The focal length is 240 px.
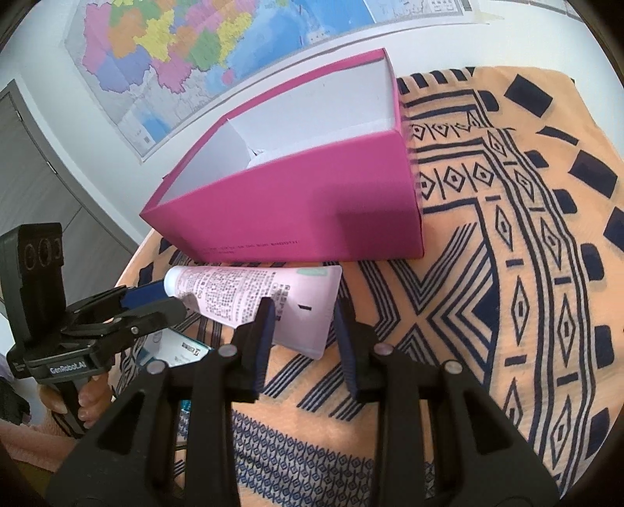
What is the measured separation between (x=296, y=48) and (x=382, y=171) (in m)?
0.32

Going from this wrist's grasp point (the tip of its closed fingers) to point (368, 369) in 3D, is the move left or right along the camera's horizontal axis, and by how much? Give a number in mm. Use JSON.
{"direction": "right", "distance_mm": 21}

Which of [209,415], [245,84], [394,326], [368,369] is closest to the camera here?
[209,415]

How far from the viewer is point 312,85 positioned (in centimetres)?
28.8

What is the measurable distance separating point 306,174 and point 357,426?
152mm

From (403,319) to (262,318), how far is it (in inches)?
3.78

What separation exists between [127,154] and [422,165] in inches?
35.26

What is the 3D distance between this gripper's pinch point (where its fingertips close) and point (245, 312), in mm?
35

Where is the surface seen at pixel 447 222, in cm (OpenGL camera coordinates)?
(11.8, 1.8, -16.9)

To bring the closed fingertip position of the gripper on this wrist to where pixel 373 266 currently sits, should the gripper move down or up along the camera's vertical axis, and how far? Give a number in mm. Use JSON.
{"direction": "up", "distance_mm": 19}

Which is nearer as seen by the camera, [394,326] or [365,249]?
[394,326]

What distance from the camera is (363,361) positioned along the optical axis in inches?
2.89

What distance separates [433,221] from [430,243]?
23 mm

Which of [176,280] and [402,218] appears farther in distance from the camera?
[176,280]

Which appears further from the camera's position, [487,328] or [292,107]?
[292,107]

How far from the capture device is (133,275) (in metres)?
0.41

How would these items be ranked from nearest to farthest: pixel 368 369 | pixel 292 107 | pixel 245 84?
pixel 368 369 → pixel 292 107 → pixel 245 84

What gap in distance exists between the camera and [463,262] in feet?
0.47

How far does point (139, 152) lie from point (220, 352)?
2.703ft

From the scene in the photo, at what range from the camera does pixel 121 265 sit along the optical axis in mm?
1154

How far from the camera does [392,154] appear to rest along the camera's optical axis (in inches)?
4.07

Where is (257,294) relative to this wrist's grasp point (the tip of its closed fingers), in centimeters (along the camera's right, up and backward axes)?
(-2.7, 0.8, -0.6)

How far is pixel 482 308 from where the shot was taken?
0.383 ft

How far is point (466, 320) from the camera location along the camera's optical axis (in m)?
0.12

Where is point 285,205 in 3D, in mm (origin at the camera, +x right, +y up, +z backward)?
(-11, 26, -159)

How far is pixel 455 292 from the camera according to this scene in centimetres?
13.4

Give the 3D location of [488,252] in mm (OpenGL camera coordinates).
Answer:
(134, -5, -134)
